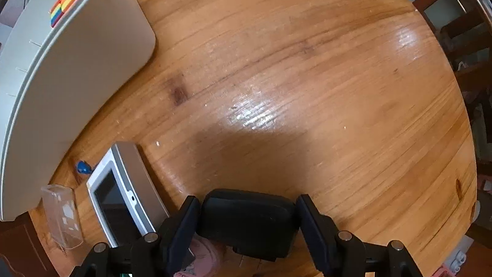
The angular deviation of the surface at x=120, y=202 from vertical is 82 deg.
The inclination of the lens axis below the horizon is 87 deg.
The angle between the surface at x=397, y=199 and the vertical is 90 deg.
